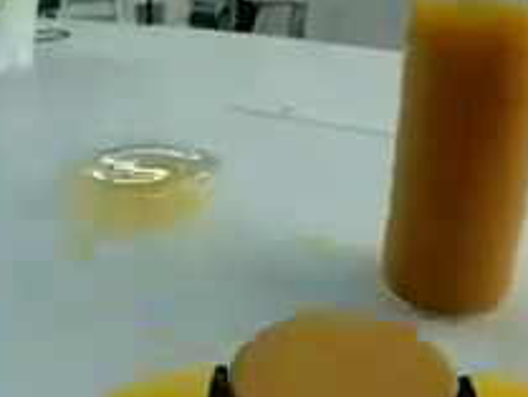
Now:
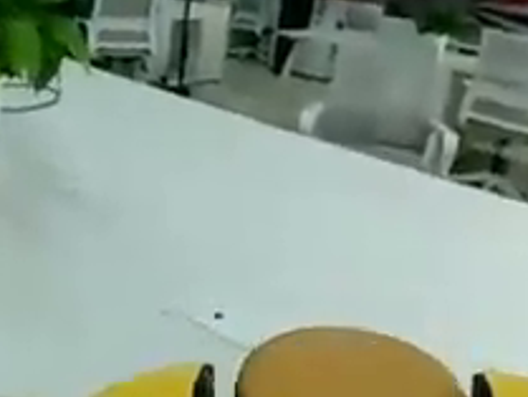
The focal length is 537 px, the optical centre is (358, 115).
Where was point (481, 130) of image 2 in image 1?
hidden
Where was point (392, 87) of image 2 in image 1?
[361, 33]
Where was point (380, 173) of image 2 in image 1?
[381, 50]
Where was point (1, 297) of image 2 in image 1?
[83, 121]
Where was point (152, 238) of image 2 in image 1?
[206, 84]
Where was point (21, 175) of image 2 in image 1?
[64, 69]
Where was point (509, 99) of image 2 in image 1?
hidden
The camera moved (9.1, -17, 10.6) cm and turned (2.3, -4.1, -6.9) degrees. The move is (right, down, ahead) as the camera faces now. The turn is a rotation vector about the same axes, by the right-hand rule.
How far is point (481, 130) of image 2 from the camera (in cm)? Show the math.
Same point in image 1: hidden, so can't triangulate
Estimated depth ≈ 294.4 cm
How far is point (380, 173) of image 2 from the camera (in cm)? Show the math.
Same point in image 1: (381, 50)
Lens distortion: small
Corrected for the turn = (381, 50) rotated by (-2.3, 4.1, 6.9) degrees = (426, 77)
Disparity in y = 77 − 173 = -96 px
Pixels from centre = 77 − 115 = -38 px
Depth = (focal length × move down − pixels from centre × move ahead) ÷ disparity = (537 × (-17) − (-38) × 10.6) ÷ (-96) = (-9129 − (-402.8)) ÷ (-96) = -8726.2 ÷ (-96) = 90.9 cm
